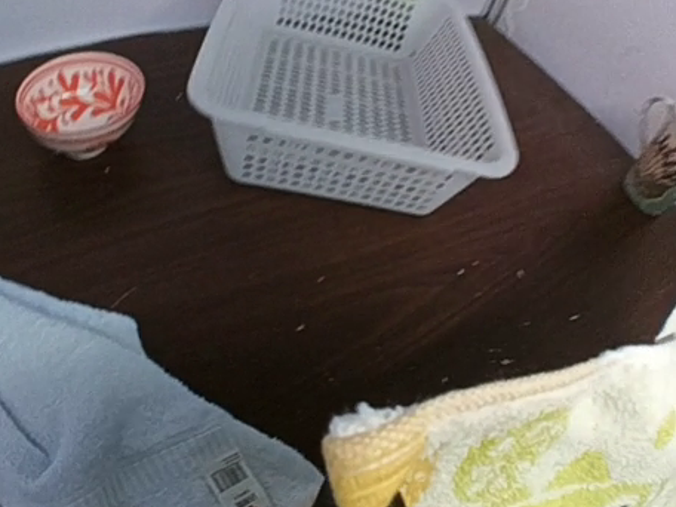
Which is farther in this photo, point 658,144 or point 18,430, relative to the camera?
point 658,144

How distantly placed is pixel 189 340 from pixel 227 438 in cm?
8.0

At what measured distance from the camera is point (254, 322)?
1.171ft

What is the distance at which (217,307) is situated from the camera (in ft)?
1.164

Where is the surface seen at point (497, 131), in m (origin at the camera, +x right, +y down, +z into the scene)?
(0.136, -0.104, 0.402)

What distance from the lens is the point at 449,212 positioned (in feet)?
1.561

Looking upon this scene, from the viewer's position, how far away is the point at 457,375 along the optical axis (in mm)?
371

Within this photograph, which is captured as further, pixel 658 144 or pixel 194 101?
pixel 658 144

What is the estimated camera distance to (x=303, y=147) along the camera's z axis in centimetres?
36.6

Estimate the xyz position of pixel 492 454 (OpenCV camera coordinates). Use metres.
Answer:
(0.035, 0.045, 0.103)

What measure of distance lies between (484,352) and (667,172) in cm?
37.6

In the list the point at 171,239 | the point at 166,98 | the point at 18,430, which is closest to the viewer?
the point at 18,430

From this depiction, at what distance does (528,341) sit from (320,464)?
0.213 m

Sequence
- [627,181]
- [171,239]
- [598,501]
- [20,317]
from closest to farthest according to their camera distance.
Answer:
1. [598,501]
2. [20,317]
3. [171,239]
4. [627,181]

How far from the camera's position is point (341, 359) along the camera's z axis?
1.170ft

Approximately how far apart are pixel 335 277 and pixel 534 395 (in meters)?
0.303

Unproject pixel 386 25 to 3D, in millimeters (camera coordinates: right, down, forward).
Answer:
(60, -290, 591)

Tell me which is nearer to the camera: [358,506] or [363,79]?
[358,506]

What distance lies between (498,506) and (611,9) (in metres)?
0.839

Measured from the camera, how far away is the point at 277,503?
0.902ft

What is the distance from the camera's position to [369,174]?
0.393 meters

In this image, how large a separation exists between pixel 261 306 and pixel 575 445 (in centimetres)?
27.5

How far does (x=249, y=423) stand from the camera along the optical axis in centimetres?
31.2
